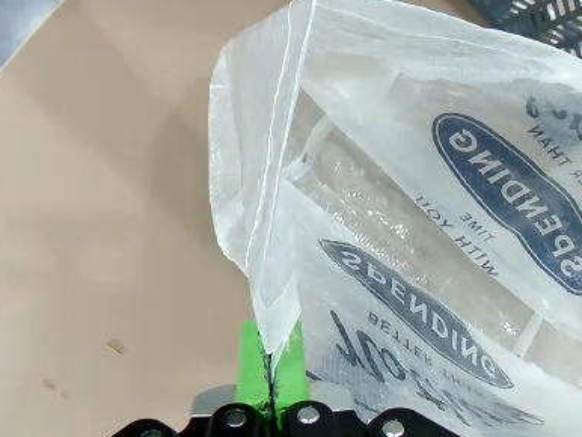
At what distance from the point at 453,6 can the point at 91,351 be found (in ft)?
1.224

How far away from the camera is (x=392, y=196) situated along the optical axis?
14.48 inches

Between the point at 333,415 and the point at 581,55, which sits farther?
the point at 581,55

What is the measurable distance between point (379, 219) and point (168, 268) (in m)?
0.147

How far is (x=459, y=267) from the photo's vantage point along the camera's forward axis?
0.374 meters

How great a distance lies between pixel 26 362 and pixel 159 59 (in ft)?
0.767

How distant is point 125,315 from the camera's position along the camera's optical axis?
14.24 inches

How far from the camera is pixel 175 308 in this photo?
1.205 feet

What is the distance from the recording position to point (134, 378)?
1.198 ft

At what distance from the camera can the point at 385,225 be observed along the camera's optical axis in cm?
36.8

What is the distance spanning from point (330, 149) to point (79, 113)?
173mm

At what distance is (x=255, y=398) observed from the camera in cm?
11.6

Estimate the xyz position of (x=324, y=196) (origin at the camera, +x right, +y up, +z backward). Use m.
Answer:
(0.022, 0.014, -0.362)

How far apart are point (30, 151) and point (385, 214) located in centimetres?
24.7

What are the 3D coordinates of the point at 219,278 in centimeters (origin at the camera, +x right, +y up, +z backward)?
(-4.9, -4.1, -37.1)

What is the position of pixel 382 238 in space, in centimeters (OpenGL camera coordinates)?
(6.2, -1.4, -36.9)

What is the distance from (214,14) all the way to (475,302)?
0.901ft

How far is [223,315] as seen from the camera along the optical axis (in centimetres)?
37.2

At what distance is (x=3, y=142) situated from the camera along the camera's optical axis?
1.116 feet

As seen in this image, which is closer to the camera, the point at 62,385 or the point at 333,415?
the point at 333,415

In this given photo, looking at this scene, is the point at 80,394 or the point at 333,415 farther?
the point at 80,394
